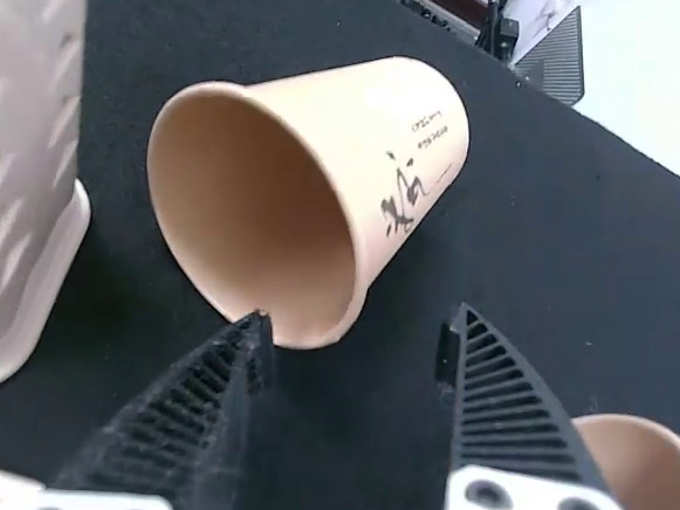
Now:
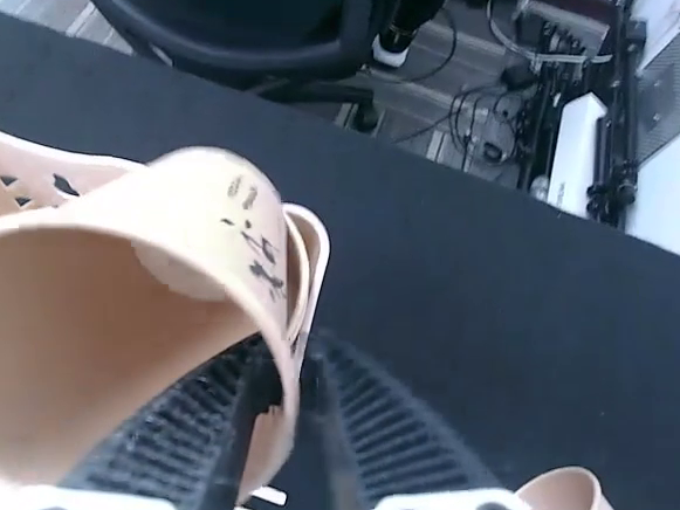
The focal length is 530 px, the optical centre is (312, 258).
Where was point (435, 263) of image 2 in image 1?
hidden
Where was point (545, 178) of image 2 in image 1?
hidden
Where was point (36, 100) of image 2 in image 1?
out of view
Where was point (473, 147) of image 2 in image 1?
hidden
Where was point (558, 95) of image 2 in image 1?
hidden
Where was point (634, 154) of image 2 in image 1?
hidden
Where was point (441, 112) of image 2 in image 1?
hidden
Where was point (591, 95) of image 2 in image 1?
hidden
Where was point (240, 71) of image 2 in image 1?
out of view
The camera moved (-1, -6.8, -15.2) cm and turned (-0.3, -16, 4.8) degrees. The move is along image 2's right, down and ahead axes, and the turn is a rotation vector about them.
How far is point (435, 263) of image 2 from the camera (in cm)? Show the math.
Same point in image 1: hidden, so can't triangulate
Depth by eye ≈ 36.1 cm
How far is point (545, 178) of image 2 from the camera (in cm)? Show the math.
Same point in image 1: hidden, so can't triangulate
Depth by eye ≈ 119.1 cm
